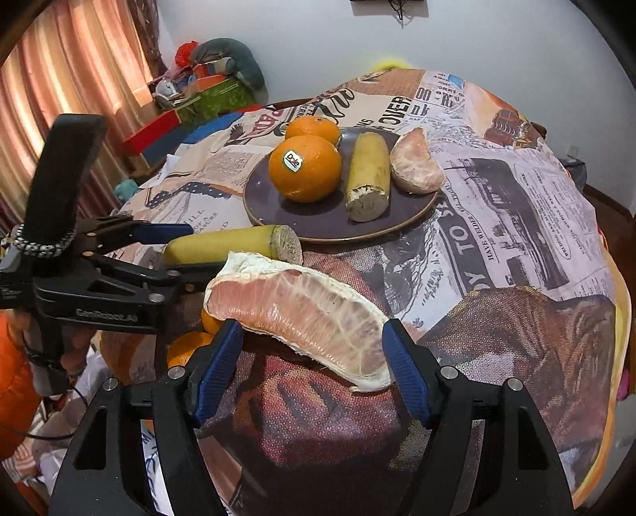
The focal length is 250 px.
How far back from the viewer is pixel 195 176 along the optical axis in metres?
0.300

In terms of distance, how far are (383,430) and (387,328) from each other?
0.175ft

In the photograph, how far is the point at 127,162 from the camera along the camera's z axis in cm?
131.3

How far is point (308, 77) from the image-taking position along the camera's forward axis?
1251 millimetres

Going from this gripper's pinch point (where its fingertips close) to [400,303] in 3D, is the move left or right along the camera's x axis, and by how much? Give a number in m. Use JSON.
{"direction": "right", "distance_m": 0.054}

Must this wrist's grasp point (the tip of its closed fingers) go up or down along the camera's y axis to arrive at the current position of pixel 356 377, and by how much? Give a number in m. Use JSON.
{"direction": "down", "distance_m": 0.018}

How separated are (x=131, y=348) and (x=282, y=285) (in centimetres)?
14.7

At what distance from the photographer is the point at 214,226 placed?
0.760 ft

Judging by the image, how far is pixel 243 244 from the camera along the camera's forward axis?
15.8cm

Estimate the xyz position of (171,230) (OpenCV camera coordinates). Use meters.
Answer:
(-0.125, -0.029, 0.194)

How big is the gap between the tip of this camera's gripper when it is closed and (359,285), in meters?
0.046

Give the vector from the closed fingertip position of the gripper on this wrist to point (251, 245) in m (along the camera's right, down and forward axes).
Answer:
(-0.039, -0.049, 0.027)

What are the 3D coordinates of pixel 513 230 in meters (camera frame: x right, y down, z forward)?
(0.175, -0.029, 0.158)

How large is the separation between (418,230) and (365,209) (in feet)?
0.147

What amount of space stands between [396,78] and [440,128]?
0.249 meters

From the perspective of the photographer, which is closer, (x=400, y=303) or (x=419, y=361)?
(x=419, y=361)

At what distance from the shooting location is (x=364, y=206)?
0.184m

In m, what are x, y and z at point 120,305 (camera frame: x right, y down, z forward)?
(-0.085, 0.019, 0.084)

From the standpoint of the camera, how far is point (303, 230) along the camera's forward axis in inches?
7.71

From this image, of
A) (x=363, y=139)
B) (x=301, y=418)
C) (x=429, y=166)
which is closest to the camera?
(x=301, y=418)

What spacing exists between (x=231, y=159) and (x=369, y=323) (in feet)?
0.955

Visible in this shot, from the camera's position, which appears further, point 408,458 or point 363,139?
point 363,139

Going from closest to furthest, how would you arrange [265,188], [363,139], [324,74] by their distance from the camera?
[363,139] → [265,188] → [324,74]

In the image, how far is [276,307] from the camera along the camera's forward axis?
0.118 m

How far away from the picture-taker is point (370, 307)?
4.51 inches

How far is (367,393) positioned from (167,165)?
2.880 ft

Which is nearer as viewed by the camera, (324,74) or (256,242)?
(256,242)
